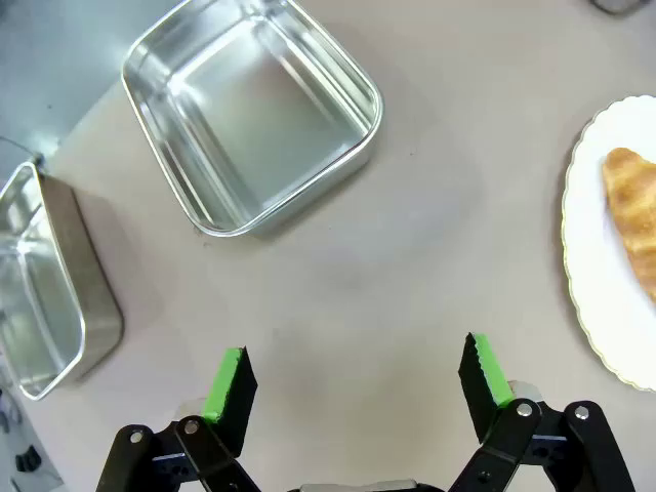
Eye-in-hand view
pixel of the bread = [636, 221]
